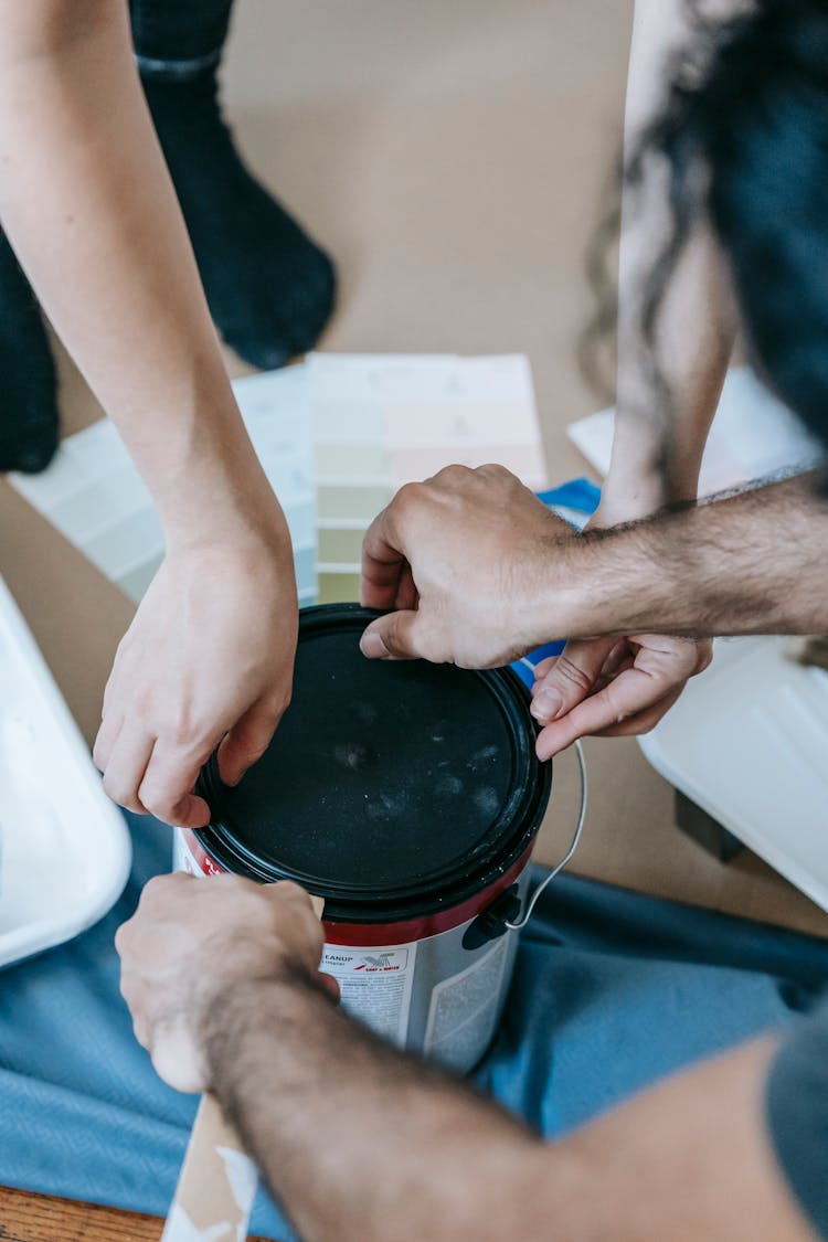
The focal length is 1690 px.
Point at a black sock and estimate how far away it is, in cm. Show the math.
Position in the image: (240, 230)
Edges: (166, 76), (297, 351)
Apparent size = √((297 − 166)² + (351 − 76)²) = 305 px
Actual size ≈ 23.0 cm
Distance = focal length × actual size ÷ apparent size = 1690 × 23.0 ÷ 305 = 127.4 cm
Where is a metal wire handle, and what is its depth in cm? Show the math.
Position in the image: (569, 851)
Edges: (519, 931), (581, 746)
Apparent size = √((581 − 519)² + (931 − 746)²) = 195 px
Actual size ≈ 9.8 cm
Distance = focal length × actual size ÷ apparent size = 1690 × 9.8 ÷ 195 = 84.9 cm
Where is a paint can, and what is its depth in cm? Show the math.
Position in the image: (392, 828)
Edges: (329, 605), (459, 1067)
Apparent size = √((459 − 329)² + (1067 − 605)²) = 480 px
Actual size ≈ 22.1 cm
Distance = focal length × actual size ÷ apparent size = 1690 × 22.1 ÷ 480 = 77.8 cm
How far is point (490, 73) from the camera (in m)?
1.55
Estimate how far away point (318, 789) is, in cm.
77.7
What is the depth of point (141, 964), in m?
0.69
